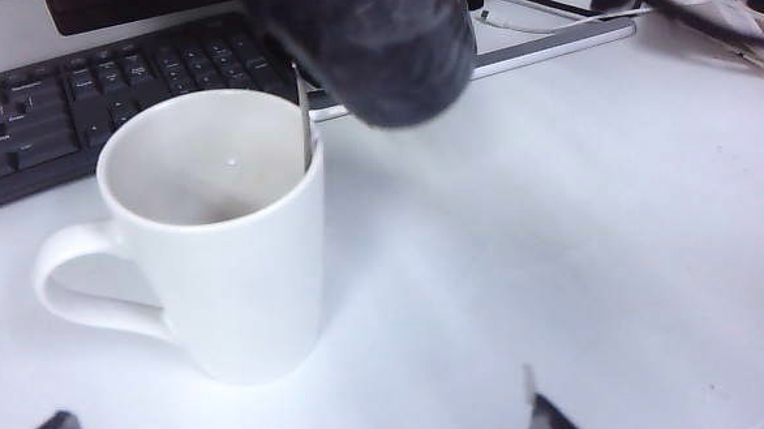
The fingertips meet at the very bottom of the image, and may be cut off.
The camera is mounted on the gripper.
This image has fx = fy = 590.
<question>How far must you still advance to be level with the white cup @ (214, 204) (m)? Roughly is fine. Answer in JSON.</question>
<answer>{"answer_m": 0.18}</answer>
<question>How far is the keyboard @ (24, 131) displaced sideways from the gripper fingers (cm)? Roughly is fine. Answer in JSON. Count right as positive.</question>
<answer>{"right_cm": -21}</answer>
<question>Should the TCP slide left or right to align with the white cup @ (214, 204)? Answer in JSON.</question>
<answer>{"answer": "left"}</answer>
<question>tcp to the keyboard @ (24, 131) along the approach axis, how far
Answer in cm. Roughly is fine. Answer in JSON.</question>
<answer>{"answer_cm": 30}</answer>
